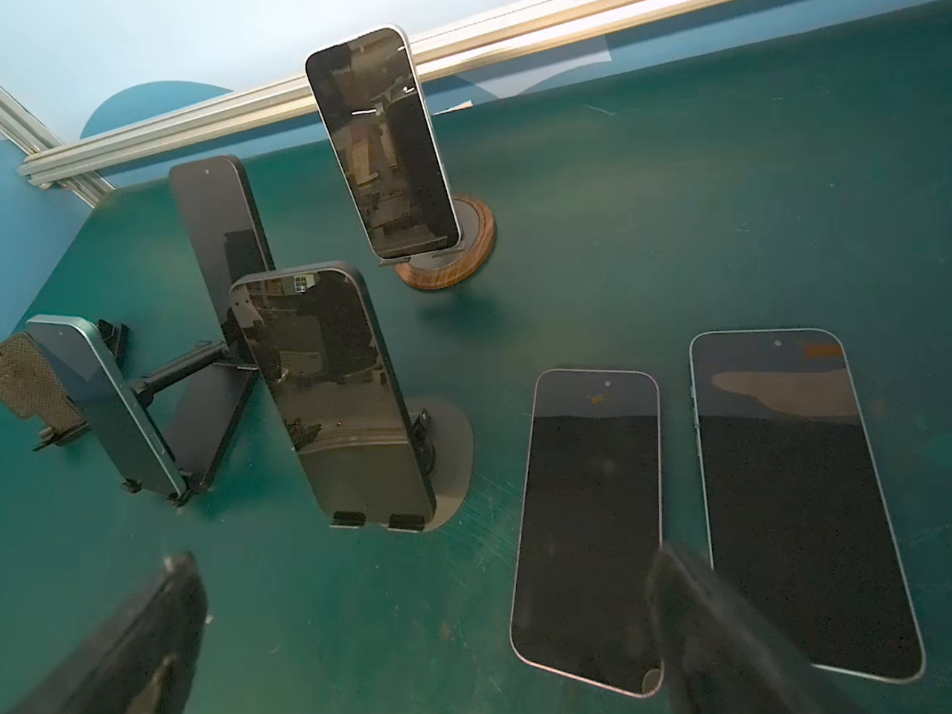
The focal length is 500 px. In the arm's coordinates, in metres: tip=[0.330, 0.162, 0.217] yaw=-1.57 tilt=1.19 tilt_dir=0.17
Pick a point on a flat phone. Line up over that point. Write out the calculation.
Flat phone: at (588, 528)
Going straight down, the gripper lands at: (578, 667)
Gap right in the image ≈ 0.018 m
Gap up in the image ≈ 0.056 m
Image right, in the arm's axes = (cos(yaw), sin(yaw)) = (cos(-1.57), sin(-1.57)) = (0.001, -1.000)
Image up, in the arm's axes = (-sin(yaw), cos(yaw)) = (1.000, 0.001)
Move = gap right × image right + gap up × image up = 0.018 × (0.001, -1.000) + 0.056 × (1.000, 0.001) = (0.056, -0.018) m
New position = tip + move = (0.330, 0.162) + (0.056, -0.018) = (0.386, 0.144) m
Length of the move = √(0.056² + (-0.018)²) = 0.059 m
Lined up before the move (within 0.02 m)? 0.059 ≥ 0.02, so no
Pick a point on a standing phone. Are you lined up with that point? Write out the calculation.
Standing phone: at (108, 396)
Going straight down, the gripper lands at: (578, 667)
Gap right in the image ≈ -0.265 m
Gap up in the image ≈ 0.143 m
Image right, in the arm's axes = (cos(yaw), sin(yaw)) = (cos(-1.57), sin(-1.57)) = (0.001, -1.000)
Image up, in the arm's axes = (-sin(yaw), cos(yaw)) = (1.000, 0.001)
Move = gap right × image right + gap up × image up = -0.265 × (0.001, -1.000) + 0.143 × (1.000, 0.001) = (0.143, 0.265) m
New position = tip + move = (0.330, 0.162) + (0.143, 0.265) = (0.473, 0.427) m
Length of the move = √(0.143² + 0.265²) = 0.301 m
Lined up (within 0.02 m)? 0.301 ≥ 0.02, so no
